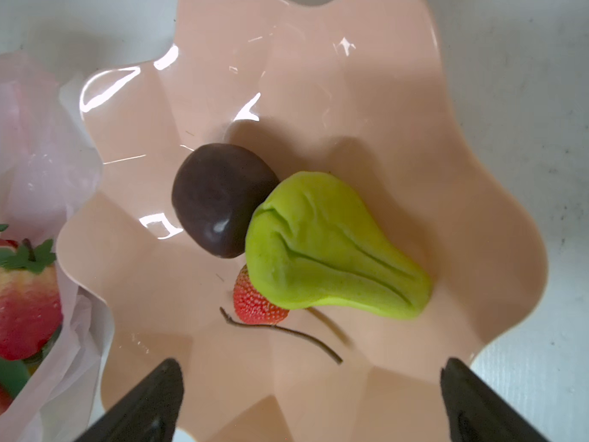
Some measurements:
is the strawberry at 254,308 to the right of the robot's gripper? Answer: No.
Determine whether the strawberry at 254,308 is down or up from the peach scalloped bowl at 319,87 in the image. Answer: down
